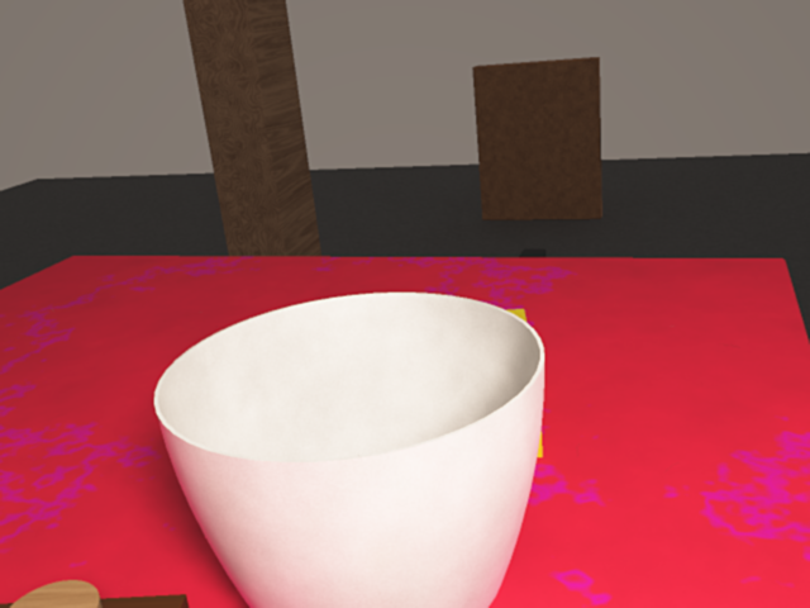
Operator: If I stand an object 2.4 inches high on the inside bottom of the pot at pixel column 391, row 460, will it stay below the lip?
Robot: yes
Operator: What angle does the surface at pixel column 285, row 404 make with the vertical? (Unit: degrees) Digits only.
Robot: 12
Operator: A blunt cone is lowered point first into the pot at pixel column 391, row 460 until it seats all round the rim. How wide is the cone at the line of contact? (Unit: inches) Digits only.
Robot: 5.7
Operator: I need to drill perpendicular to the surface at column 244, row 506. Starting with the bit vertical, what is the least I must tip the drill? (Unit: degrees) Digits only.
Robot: 84
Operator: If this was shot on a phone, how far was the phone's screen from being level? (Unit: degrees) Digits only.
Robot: 70
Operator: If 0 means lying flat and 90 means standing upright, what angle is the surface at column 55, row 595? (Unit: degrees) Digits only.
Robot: 0
